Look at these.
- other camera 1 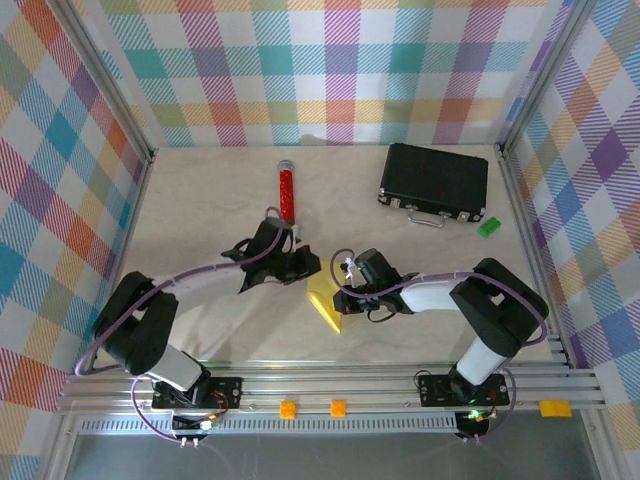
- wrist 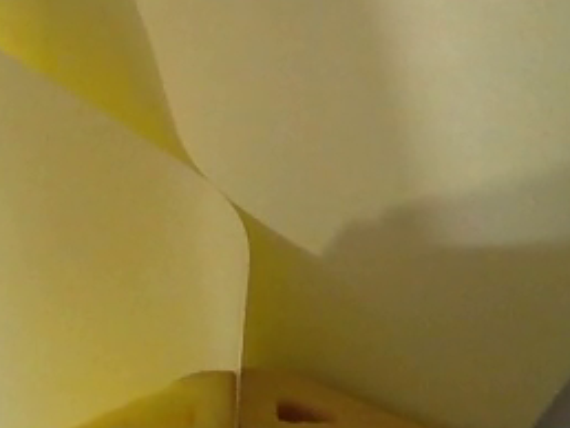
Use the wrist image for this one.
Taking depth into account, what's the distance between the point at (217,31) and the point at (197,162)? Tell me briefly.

Estimated: 1.5cm.

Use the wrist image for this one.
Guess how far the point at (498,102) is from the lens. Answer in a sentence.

That's 7.6cm.

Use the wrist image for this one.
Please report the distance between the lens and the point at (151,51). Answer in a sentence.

That's 9.7cm.

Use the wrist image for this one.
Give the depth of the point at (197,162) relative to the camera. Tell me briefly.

9.6cm.

